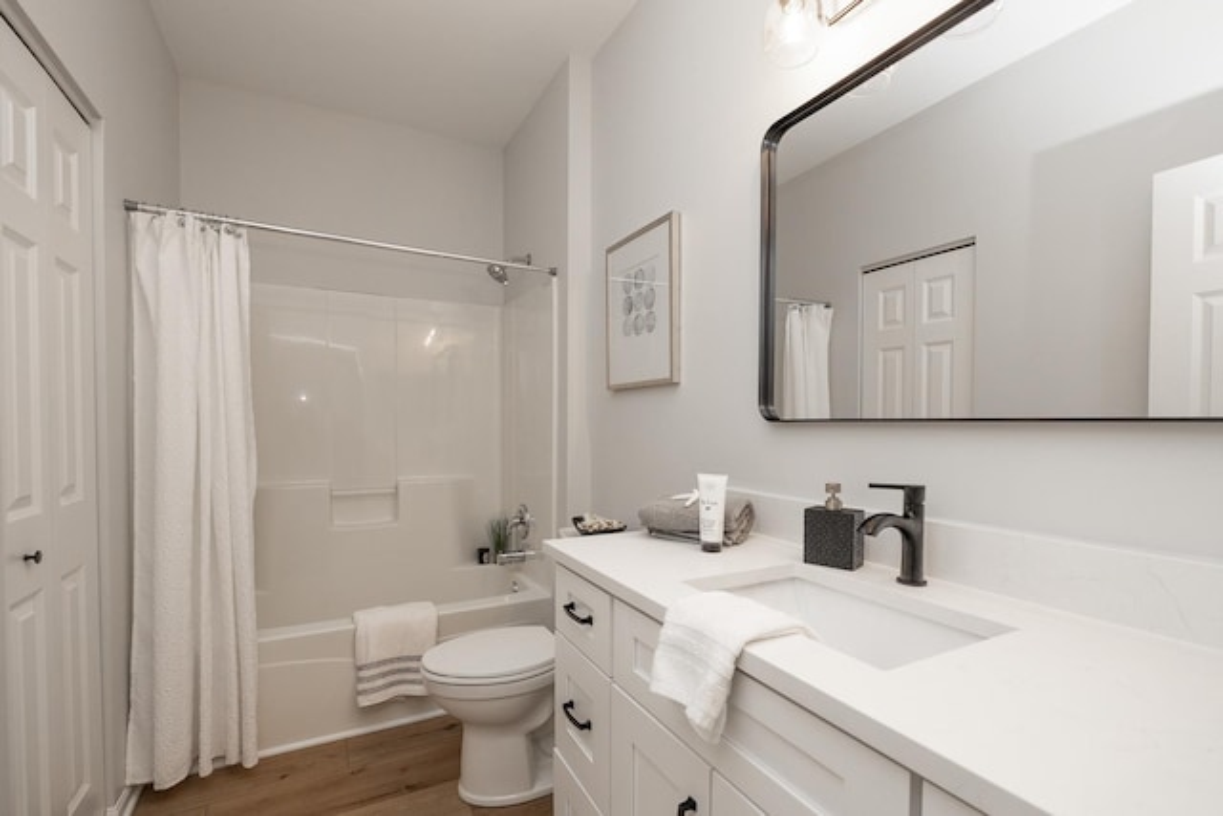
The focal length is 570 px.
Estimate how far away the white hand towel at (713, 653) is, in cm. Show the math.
Edges: (797, 619), (698, 735)
Physical size ~ 20.8 cm
Size in pixels = sqrt((797 - 698)**2 + (735 - 619)**2) = 153 px
Distance = focal length * physical size / size in pixels = 570 * 20.8 / 153 = 77.5 cm
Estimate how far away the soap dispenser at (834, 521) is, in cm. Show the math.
Edges: (834, 482), (834, 568)
Physical size ~ 16.8 cm
Size in pixels = 568 - 482 = 86 px
Distance = focal length * physical size / size in pixels = 570 * 16.8 / 86 = 111.3 cm
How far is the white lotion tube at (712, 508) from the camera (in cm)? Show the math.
Edges: (712, 473), (712, 552)
Physical size ~ 17.5 cm
Size in pixels = 552 - 473 = 79 px
Distance = focal length * physical size / size in pixels = 570 * 17.5 / 79 = 126.3 cm
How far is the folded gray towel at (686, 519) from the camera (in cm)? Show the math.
Edges: (640, 524), (755, 518)
Physical size ~ 27.6 cm
Size in pixels = sqrt((755 - 640)**2 + (524 - 518)**2) = 115 px
Distance = focal length * physical size / size in pixels = 570 * 27.6 / 115 = 136.8 cm
